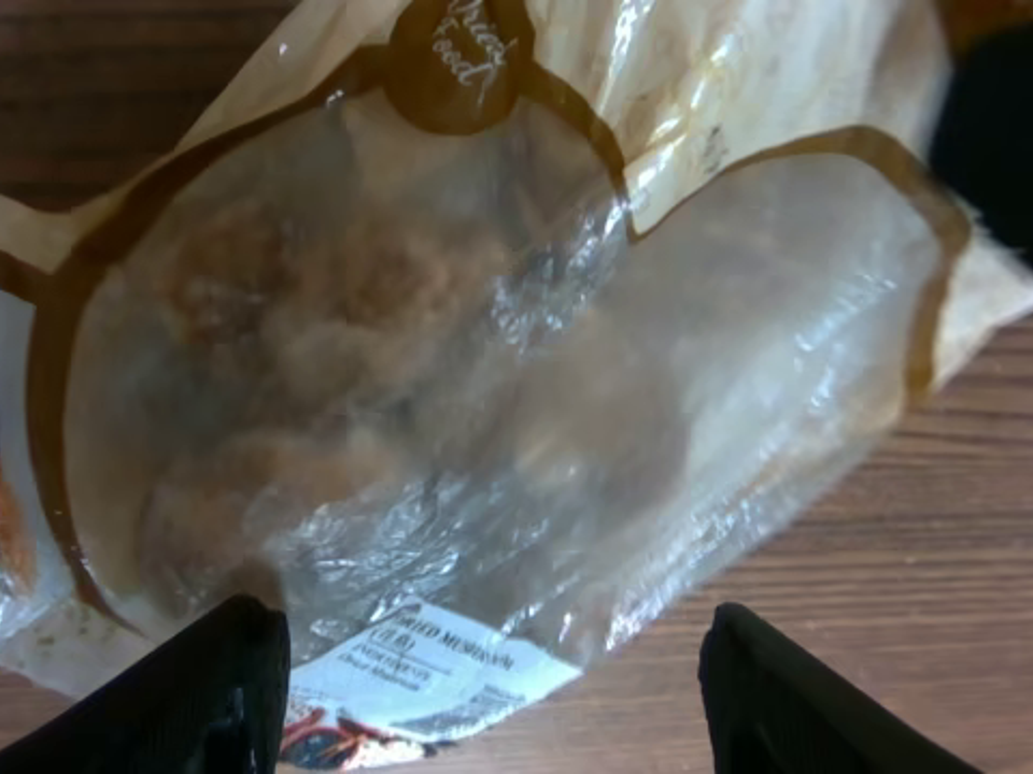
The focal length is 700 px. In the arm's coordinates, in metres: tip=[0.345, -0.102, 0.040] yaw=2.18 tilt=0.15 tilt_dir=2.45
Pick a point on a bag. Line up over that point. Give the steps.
Bag: pixel (539, 278)
Going straight down, the gripper lands at: (450, 461)
Offset right in the image ≈ 0.013 m
Offset up in the image ≈ 0.041 m
Image right, in the arm's axes = (cos(yaw), sin(yaw)) = (cos(2.18), sin(2.18)) = (-0.572, 0.820)
Image up, in the arm's axes = (-sin(yaw), cos(yaw)) = (-0.820, -0.572)
Move = offset right * image right + offset up * image up = 0.013 * (-0.572, 0.820) + 0.041 * (-0.820, -0.572) = (-0.041, -0.013) m
Target = tip + move = (0.345, -0.102) + (-0.041, -0.013) = (0.304, -0.115) m
Length of the move = sqrt((-0.041)^2 + (-0.013)^2) = 0.043 m
Lined up to begin with (within 0.02 m)? 0.043 >= 0.02, so no
